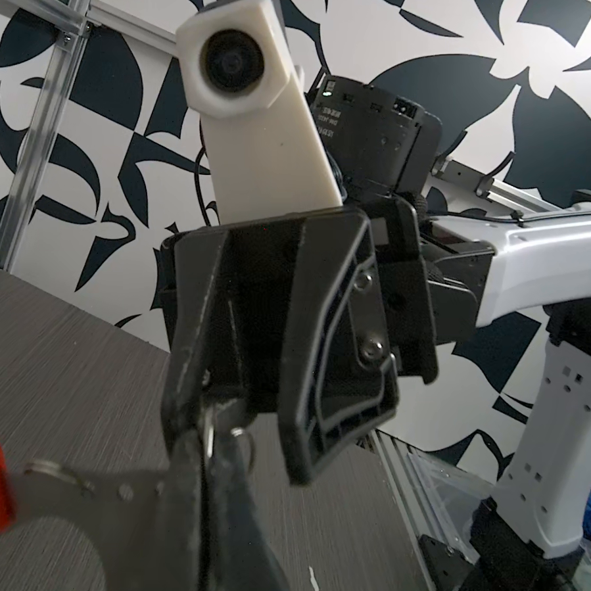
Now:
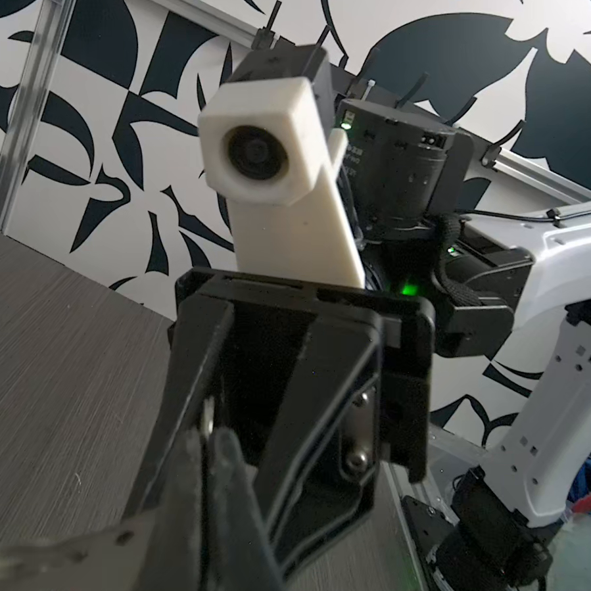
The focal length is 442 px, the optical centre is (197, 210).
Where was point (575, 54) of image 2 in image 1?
[556, 90]
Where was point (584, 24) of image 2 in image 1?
[562, 62]
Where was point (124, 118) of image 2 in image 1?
[129, 157]
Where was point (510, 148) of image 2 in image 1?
[502, 179]
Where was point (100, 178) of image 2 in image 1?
[105, 216]
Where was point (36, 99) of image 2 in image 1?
[45, 141]
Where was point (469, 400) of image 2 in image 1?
[480, 435]
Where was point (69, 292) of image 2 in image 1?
[75, 329]
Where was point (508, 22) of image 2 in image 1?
[492, 62]
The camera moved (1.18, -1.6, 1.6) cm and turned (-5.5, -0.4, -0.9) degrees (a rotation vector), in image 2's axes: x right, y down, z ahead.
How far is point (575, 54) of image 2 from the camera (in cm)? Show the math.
Same point in image 1: (556, 90)
Lens distortion: small, but non-square pixels can throw off triangulation
Depth ≈ 62.1 cm
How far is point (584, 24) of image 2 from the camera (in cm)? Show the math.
Same point in image 1: (562, 62)
Lens distortion: small, but non-square pixels can throw off triangulation
Depth ≈ 61.1 cm
